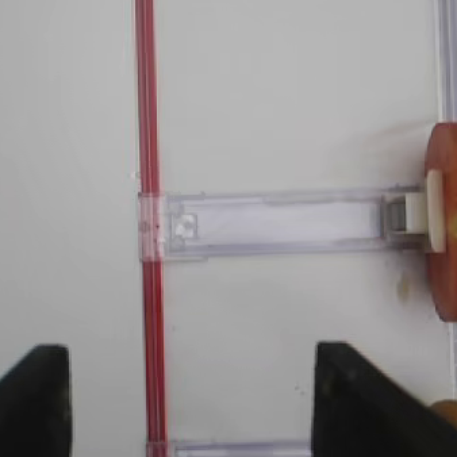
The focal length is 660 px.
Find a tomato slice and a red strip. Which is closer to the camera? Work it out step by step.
Tomato slice: at (452, 269), depth: about 30.4 cm
Red strip: at (149, 148), depth: about 37.3 cm
Comparison: 30.4 < 37.3
Closer to the camera: tomato slice
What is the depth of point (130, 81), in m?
0.374
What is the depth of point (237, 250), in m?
0.368
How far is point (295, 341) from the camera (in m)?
0.365
